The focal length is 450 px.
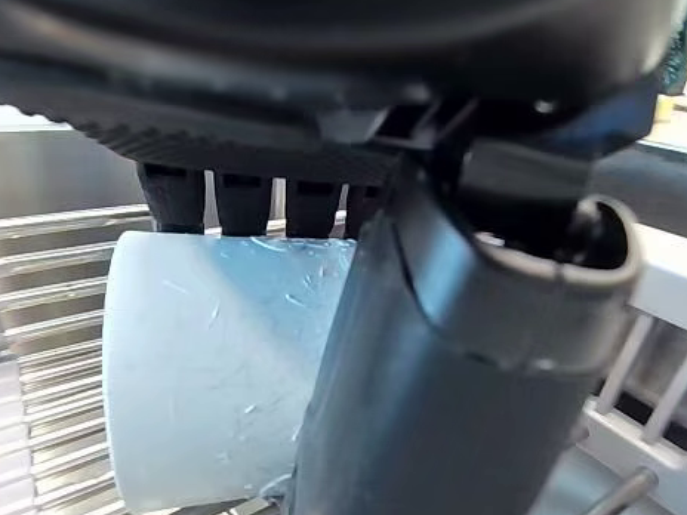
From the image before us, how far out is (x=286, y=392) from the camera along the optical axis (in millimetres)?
93

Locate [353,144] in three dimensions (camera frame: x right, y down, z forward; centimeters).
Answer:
(0.1, -1.6, 6.3)

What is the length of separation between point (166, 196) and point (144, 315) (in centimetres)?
3.4

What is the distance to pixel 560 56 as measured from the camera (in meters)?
0.051

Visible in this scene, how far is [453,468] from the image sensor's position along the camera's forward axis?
0.196ft

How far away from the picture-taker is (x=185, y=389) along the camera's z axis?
8.9cm

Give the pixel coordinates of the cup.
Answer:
[216,367]

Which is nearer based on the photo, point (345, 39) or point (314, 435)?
point (345, 39)

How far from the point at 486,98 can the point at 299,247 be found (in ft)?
0.212

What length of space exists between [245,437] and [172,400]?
0.017m

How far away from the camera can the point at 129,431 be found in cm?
8.7

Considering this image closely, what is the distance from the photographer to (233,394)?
0.090m

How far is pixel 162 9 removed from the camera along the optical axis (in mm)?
45

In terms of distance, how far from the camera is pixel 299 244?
4.39 inches

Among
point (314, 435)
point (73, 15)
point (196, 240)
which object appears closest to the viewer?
point (73, 15)

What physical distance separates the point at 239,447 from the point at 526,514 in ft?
0.184

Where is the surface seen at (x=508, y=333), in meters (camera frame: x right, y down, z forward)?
(0.019, 0.009, 0.052)

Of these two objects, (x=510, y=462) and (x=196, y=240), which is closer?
(x=510, y=462)
